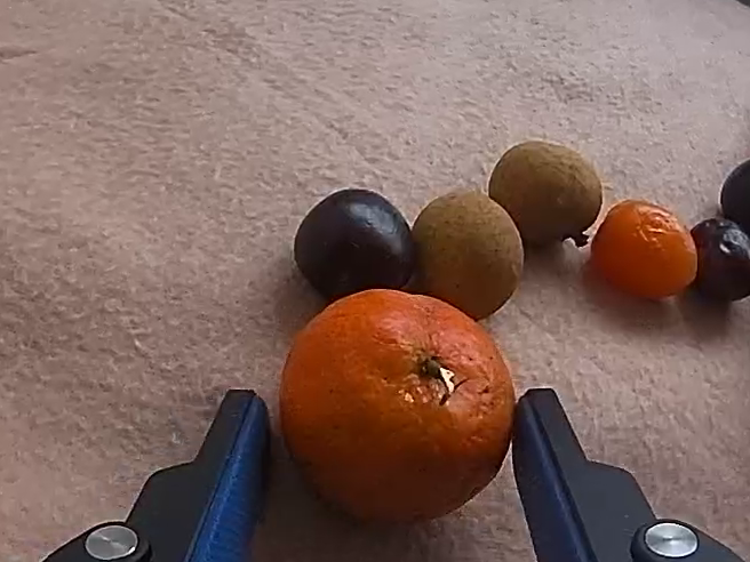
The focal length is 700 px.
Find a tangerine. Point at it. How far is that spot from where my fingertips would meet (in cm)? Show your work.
Where the fingertips would meet: at (390, 411), depth ≈ 13.1 cm
Tangerine: at (395, 393), depth ≈ 10.3 cm
Forward = object depth − fingertip depth = 10.3 − 13.1 = -2.8 cm
Right of the fingertips ≈ 0.1 cm
Down from the fingertips ≈ -1.0 cm
Straight-line distance = √(forward² + right² + down²) = √((-2.8)² + 0.1² + (-1.0)²) = 3.0 cm
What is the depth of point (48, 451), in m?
0.108
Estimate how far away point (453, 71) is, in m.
0.216
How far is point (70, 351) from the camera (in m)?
0.121
